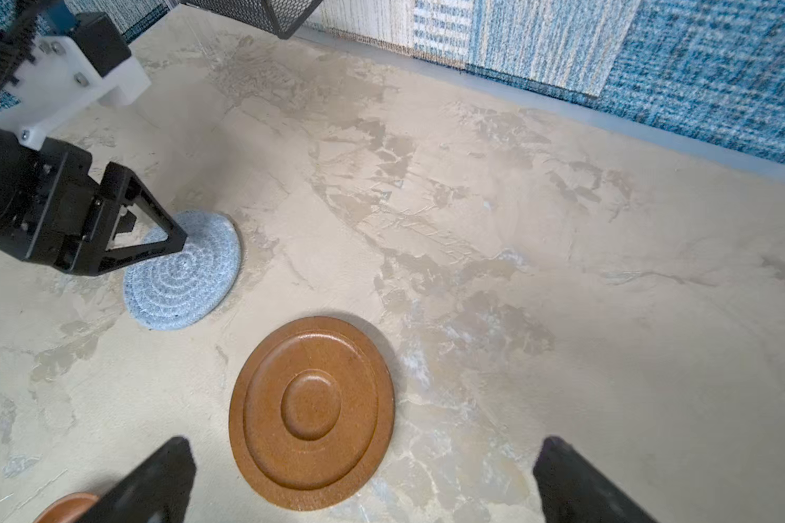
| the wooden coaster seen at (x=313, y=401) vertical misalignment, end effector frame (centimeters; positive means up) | -9.4 |
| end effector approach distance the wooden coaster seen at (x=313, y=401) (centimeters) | 10.7 |
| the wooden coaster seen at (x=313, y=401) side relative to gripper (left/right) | left |
